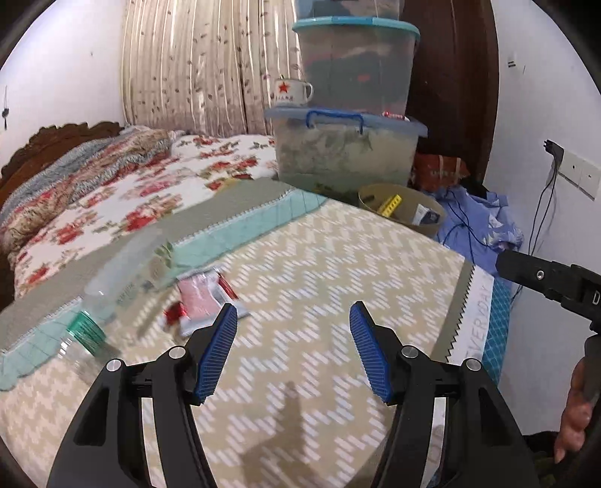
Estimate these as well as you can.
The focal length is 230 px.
Q: Depth reading at the surface at (x=181, y=176) (m)?
A: The surface at (x=181, y=176) has a depth from the camera of 0.864 m.
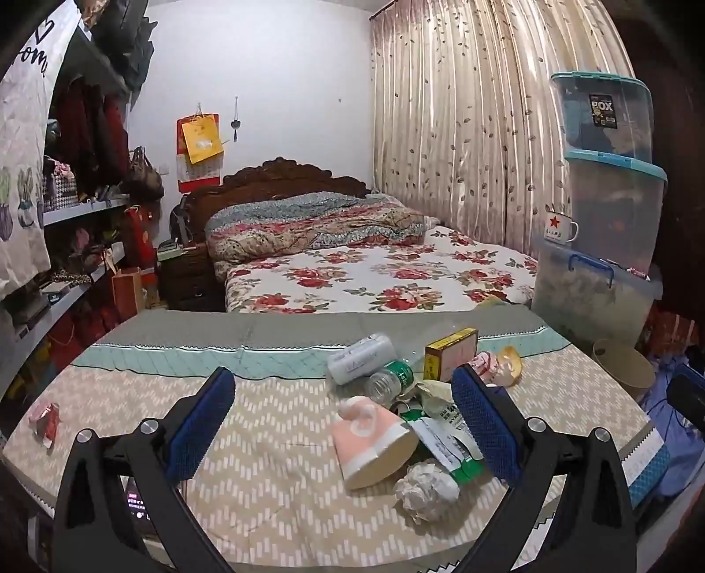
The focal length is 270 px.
Q: Depth reading at the surface at (x=283, y=260) (m)?
A: The surface at (x=283, y=260) has a depth from the camera of 1.350 m.
